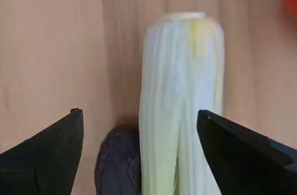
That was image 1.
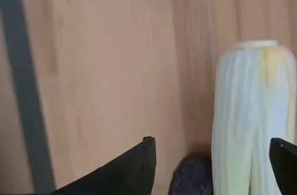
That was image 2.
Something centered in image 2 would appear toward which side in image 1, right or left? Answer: left
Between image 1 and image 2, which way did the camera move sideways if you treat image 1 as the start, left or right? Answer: left
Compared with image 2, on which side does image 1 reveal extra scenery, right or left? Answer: right
